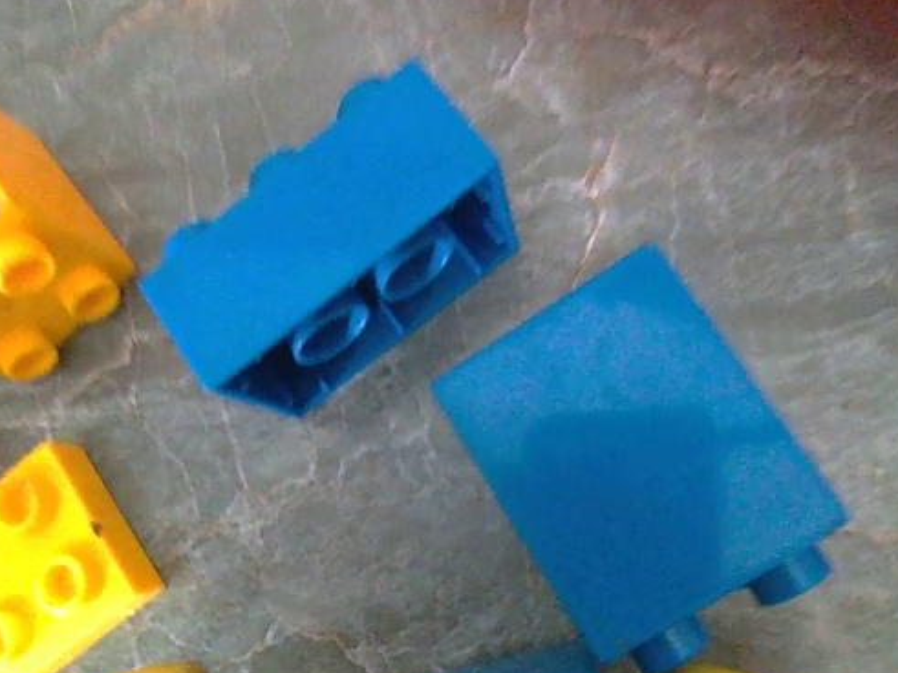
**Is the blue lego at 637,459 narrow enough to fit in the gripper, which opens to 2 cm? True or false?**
false

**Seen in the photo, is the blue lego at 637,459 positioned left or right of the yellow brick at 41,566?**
right

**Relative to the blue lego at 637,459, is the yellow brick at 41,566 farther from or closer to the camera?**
farther

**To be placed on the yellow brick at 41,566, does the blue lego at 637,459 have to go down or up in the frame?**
down

